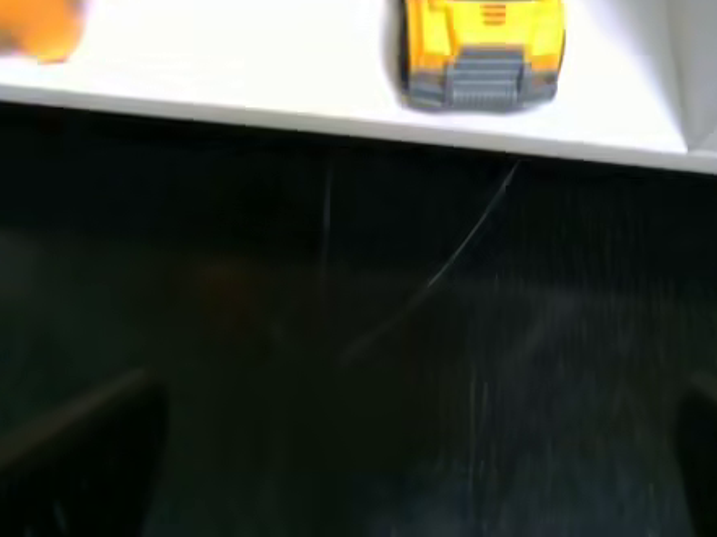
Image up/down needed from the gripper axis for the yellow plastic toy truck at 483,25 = Up
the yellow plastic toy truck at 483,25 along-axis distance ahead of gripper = 121 mm
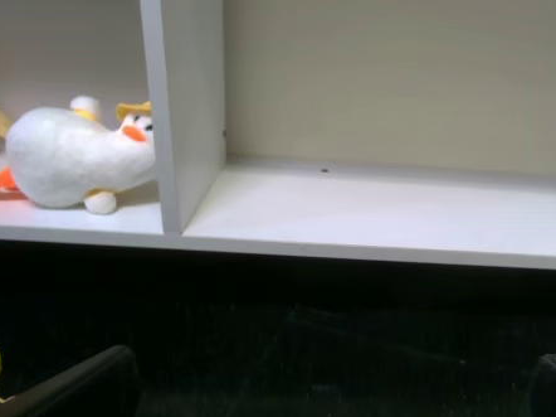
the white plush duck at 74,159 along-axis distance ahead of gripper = 224 mm
